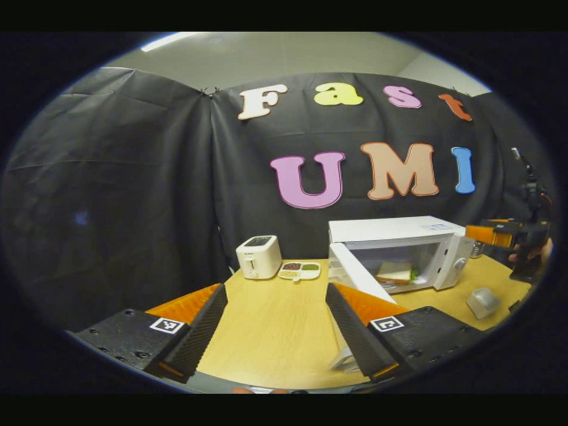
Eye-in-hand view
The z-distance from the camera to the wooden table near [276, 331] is 384 millimeters.
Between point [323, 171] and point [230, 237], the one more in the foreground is point [323, 171].
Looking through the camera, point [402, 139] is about 623 millimeters away.
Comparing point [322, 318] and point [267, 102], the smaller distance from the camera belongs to point [322, 318].
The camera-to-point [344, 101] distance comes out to 628 millimeters.
